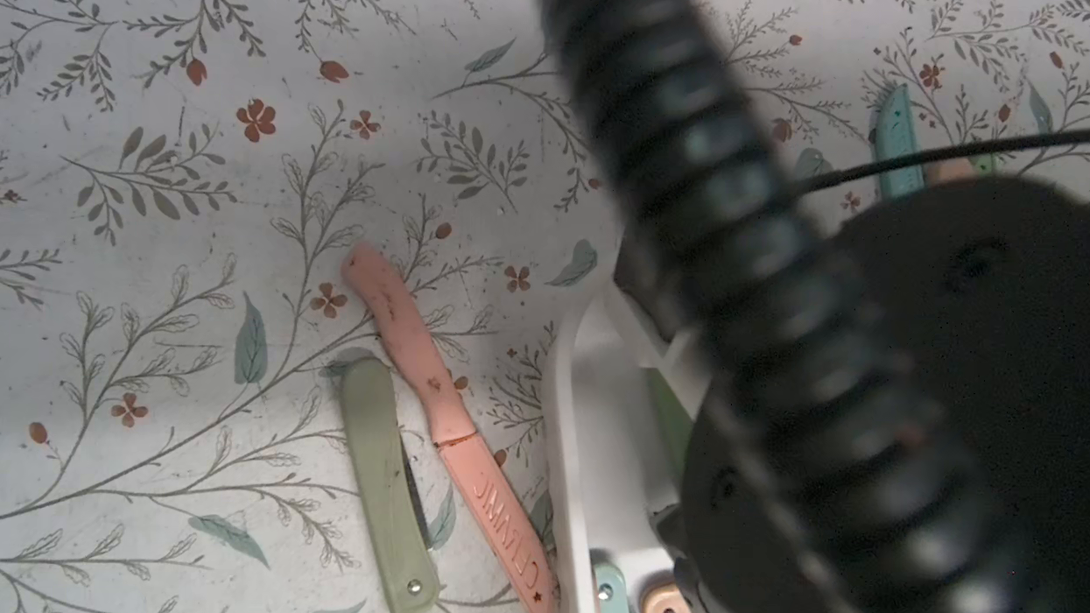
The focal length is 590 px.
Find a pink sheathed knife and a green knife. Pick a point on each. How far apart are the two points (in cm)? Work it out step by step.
Pink sheathed knife: pixel (367, 271), depth ≈ 24.3 cm
Green knife: pixel (367, 384), depth ≈ 24.0 cm
Gap in the image plane ≈ 4.4 cm
Depth gap = 24.3 - 24.0 = 0.3 cm
Total distance = sqrt(gap in the image plane^2 + depth gap^2) = sqrt(4.4^2 + 0.3^2) = 4.4 cm
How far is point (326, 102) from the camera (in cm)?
26.0
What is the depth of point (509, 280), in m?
0.265
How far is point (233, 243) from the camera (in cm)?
24.7
